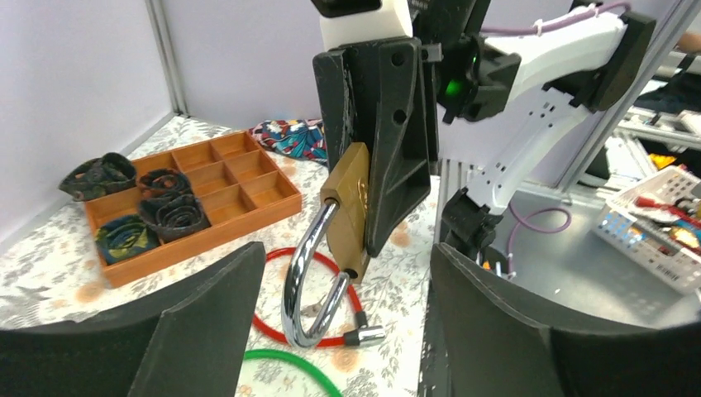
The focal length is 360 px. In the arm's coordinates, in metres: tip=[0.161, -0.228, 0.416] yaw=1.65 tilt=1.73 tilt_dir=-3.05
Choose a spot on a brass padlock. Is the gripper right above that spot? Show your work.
Brass padlock: pixel (344, 189)
Where the gripper would land: below the picture
Error right in the picture ≈ -0.002 m
Error up in the picture ≈ 0.038 m
Picture right, in the arm's axes = (cos(yaw), sin(yaw)) = (cos(1.65), sin(1.65)) = (-0.079, 0.997)
Picture up, in the arm's axes = (-sin(yaw), cos(yaw)) = (-0.997, -0.079)
Move = error right × picture right + error up × picture up = -0.002 × (-0.079, 0.997) + 0.038 × (-0.997, -0.079) = (-0.038, -0.005) m
Goal = tip + move = (0.161, -0.228) + (-0.038, -0.005) = (0.123, -0.233) m
Distance to move = √((-0.038)² + (-0.005)²) = 0.038 m
Lined up (within 0.02 m)? 0.038 ≥ 0.02, so no
